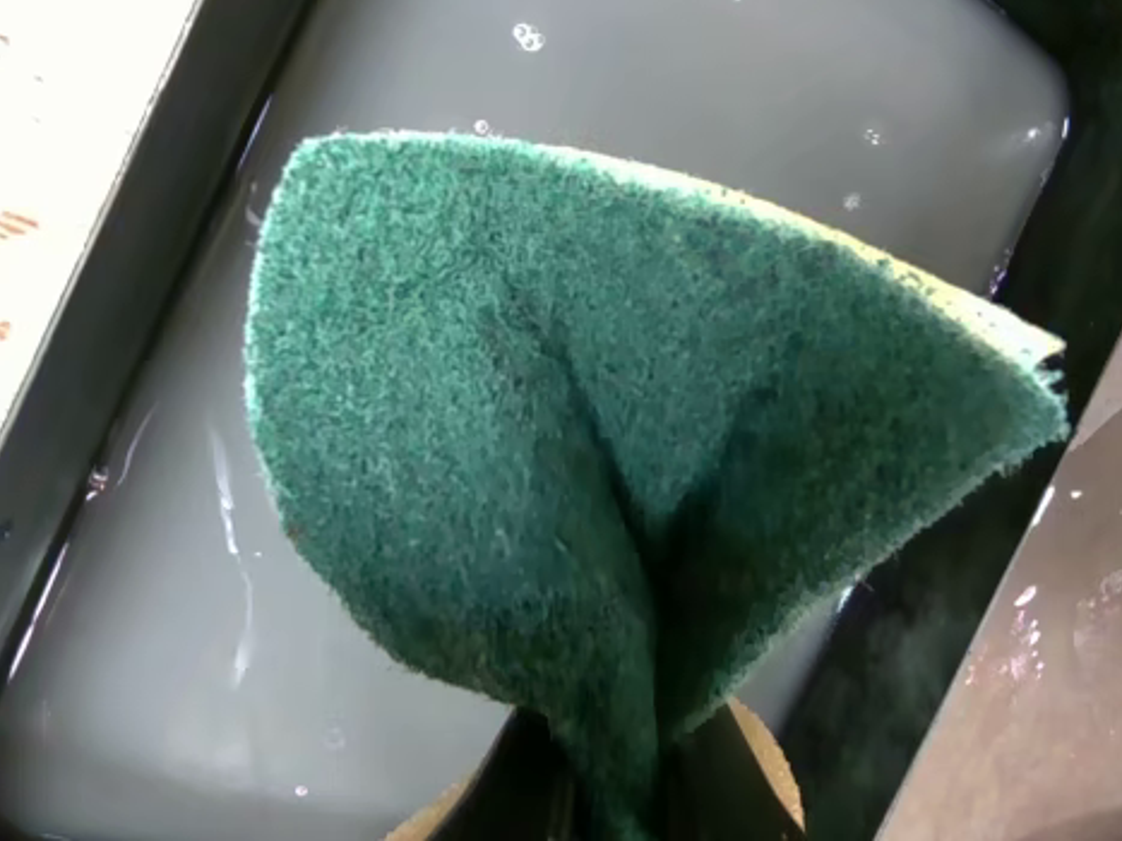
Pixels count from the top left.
lens-to-green sponge distance:
79 millimeters
the green sponge aperture needed:
66 millimeters
